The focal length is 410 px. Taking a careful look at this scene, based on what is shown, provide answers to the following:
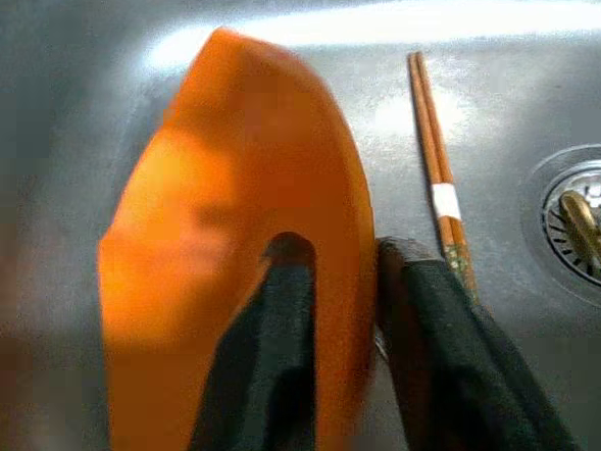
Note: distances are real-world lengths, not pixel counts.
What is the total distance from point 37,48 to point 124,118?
0.061m

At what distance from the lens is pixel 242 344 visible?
63 mm

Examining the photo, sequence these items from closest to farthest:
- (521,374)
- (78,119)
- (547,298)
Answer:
(521,374)
(547,298)
(78,119)

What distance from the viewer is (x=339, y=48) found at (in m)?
0.290

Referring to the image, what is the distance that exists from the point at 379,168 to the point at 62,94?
0.207m

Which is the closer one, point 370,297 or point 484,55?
point 370,297

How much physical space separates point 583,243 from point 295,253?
0.225m

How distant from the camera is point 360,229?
0.291 feet

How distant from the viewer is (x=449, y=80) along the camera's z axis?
0.917 feet

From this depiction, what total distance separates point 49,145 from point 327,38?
0.197 metres

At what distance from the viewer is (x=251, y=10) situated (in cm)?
28.4

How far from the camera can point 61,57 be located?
0.255 meters

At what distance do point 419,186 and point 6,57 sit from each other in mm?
251

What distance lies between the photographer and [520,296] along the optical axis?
22.8 centimetres

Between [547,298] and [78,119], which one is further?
[78,119]

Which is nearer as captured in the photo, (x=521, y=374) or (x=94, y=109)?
(x=521, y=374)

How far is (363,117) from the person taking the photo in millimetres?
275

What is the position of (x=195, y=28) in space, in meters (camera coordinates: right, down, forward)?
(-0.075, -0.140, 0.286)

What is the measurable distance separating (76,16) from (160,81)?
0.061 metres

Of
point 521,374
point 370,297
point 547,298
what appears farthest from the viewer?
point 547,298

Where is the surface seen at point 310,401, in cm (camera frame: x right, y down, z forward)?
(0.1, 2.6, 6.2)

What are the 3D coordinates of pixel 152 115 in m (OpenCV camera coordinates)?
(-0.103, -0.077, 0.284)

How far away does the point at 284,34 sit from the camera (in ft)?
0.957
